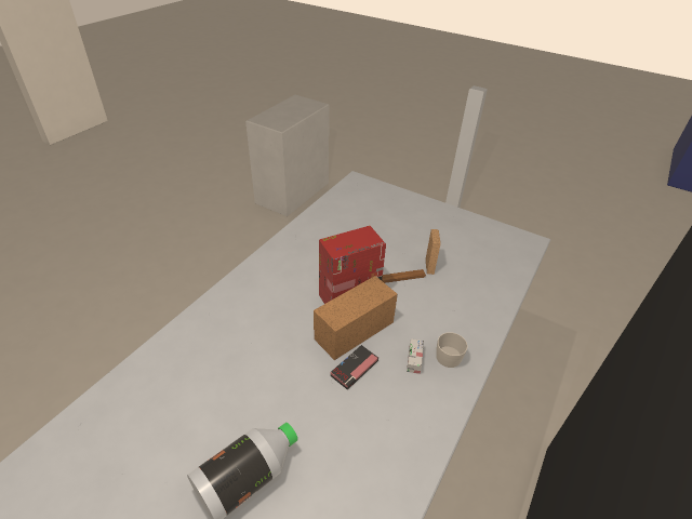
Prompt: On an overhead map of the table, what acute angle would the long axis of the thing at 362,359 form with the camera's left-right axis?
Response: 48 deg

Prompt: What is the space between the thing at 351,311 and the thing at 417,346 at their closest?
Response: 56 millimeters

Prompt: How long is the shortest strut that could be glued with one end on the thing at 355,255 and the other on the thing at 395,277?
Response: 24 millimeters

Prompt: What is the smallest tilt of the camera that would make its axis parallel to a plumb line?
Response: 49 deg

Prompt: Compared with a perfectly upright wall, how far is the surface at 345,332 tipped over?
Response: 1 deg

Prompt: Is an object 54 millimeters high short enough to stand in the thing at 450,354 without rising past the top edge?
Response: Nope

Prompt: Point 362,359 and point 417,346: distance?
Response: 96 millimeters

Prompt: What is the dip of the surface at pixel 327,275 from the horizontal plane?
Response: 90 deg

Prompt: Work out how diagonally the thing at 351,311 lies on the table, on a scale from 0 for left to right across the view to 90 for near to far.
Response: 39 deg

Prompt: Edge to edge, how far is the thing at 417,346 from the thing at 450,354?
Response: 22 millimeters

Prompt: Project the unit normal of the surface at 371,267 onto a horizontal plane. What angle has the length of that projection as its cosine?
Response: 0 deg

